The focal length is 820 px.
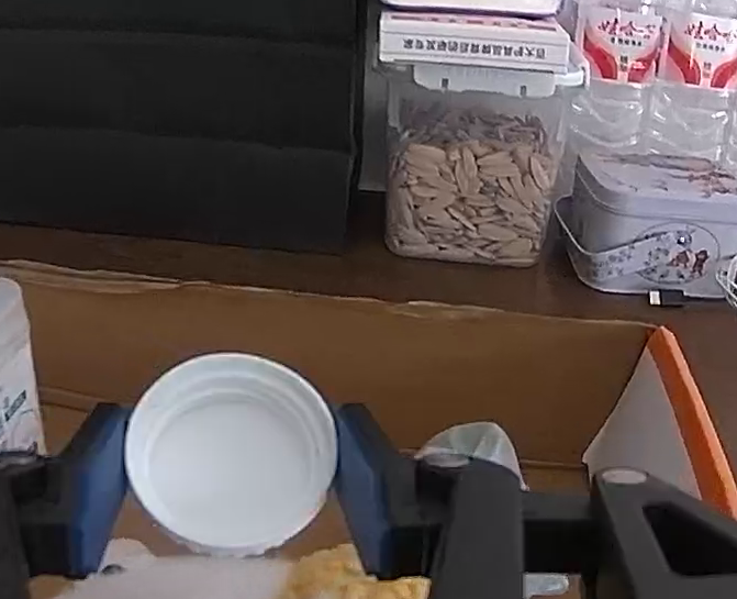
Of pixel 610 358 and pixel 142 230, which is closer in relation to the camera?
pixel 610 358

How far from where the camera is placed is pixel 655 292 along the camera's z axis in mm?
465

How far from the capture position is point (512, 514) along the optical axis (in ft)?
0.28

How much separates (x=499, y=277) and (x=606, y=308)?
0.07 metres

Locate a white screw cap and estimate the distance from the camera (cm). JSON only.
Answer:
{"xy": [231, 454], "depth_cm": 12.6}

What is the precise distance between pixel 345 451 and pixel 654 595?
6.3cm

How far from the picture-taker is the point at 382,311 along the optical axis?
30.1 cm

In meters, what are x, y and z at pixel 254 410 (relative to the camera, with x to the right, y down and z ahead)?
(-0.018, 0.018, 0.129)

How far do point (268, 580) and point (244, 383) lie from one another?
9.6 cm

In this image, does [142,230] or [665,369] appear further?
[142,230]

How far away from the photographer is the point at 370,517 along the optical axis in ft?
0.35

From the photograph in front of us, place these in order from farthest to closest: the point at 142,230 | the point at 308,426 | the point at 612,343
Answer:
the point at 142,230 > the point at 612,343 > the point at 308,426

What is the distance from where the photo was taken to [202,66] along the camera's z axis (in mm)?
449

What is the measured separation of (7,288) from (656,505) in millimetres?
233

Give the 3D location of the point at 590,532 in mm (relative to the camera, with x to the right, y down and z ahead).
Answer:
(27, 27, 91)

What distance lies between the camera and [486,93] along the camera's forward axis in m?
0.44

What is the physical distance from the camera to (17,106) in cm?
47.0

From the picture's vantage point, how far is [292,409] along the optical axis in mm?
129
